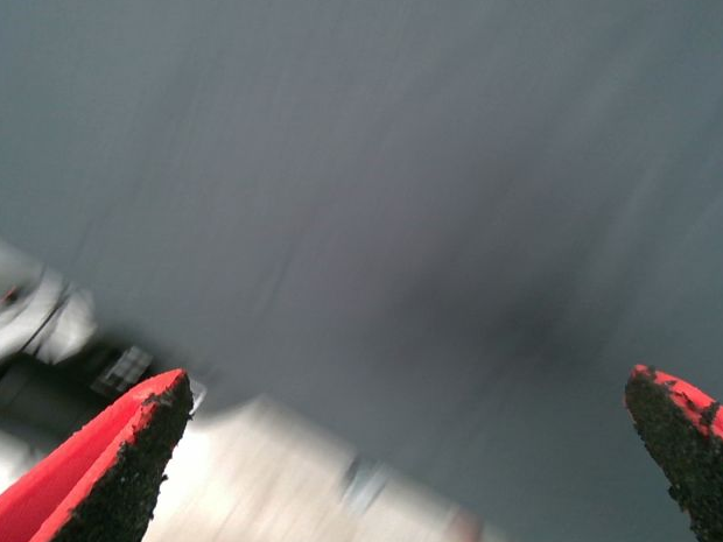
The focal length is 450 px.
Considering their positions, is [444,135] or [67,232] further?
[67,232]

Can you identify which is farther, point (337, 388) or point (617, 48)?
point (337, 388)

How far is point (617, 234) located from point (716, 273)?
49mm

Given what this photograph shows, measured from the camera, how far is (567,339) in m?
0.200

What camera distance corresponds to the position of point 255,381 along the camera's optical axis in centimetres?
21.9

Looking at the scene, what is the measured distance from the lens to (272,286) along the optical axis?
0.203 metres

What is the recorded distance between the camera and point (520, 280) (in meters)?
0.194

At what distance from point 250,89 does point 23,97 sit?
0.096 meters

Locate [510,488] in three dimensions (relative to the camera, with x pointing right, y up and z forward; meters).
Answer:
(0.075, -0.111, 0.225)

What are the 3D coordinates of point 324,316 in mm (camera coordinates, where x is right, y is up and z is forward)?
(-17, -21, 206)

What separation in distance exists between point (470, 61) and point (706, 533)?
16.0 centimetres

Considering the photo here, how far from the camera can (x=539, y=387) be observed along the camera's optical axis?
0.208 metres

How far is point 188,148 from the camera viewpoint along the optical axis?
18.8 centimetres

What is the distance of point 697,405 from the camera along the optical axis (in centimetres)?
7.8

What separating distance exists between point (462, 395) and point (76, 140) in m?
0.205

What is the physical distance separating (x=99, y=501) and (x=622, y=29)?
0.692 feet

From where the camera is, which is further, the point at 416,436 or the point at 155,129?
the point at 416,436

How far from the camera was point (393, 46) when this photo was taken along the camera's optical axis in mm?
172

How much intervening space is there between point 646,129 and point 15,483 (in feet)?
0.708

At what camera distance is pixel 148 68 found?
0.590 ft

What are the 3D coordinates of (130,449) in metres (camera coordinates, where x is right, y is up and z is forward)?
(-0.037, -0.029, 0.073)
